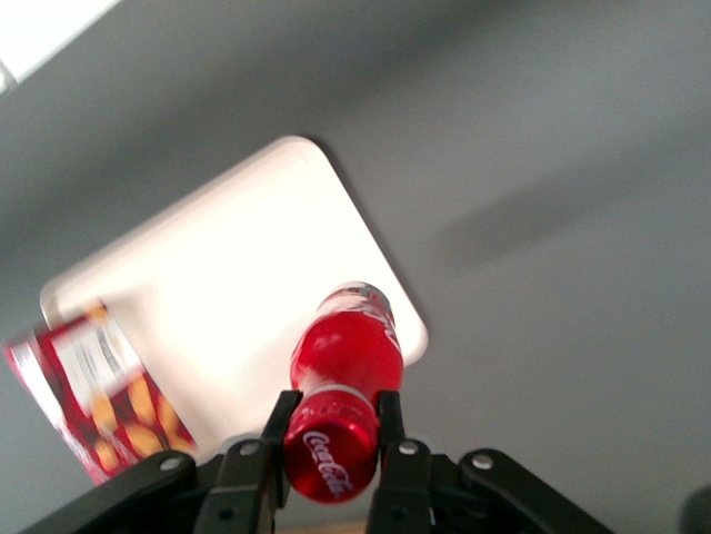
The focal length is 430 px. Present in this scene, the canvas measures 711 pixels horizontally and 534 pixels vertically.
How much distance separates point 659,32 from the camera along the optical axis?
0.377 metres

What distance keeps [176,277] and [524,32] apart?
0.415m

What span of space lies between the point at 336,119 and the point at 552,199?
8.81 inches

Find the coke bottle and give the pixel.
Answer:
(342, 384)

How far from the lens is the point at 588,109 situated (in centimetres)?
39.5

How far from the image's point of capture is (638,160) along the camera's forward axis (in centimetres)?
40.3

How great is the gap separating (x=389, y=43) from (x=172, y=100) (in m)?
0.213

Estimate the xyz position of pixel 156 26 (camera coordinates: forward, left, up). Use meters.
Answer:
(0.396, 0.191, 0.225)

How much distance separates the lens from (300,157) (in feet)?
1.366

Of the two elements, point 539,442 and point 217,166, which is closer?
point 217,166

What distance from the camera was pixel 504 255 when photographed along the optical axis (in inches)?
16.98

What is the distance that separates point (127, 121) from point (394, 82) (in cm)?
26.4

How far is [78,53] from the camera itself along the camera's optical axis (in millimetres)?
405

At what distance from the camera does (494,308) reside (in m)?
0.445

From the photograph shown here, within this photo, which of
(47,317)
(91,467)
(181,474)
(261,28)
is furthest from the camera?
(47,317)

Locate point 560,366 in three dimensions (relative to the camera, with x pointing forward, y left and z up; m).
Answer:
(0.456, -0.214, -0.106)

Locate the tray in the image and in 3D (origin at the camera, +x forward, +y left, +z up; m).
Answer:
[211, 289], at (0.454, 0.158, -0.023)

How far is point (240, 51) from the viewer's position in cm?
39.8

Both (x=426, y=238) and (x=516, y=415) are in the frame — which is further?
(x=516, y=415)
